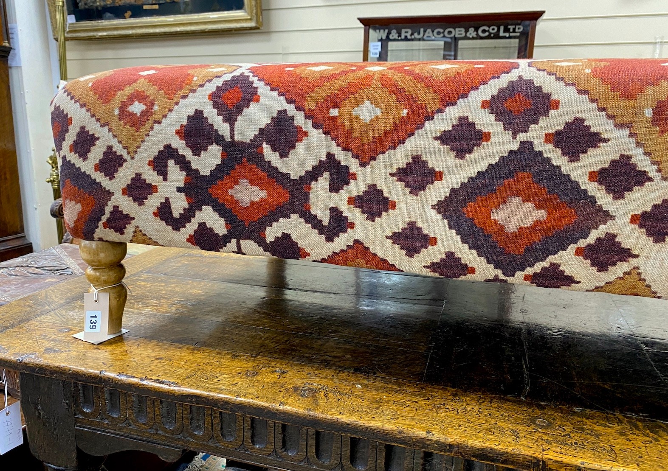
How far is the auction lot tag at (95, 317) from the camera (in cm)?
81.2
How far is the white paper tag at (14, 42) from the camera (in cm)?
242.8
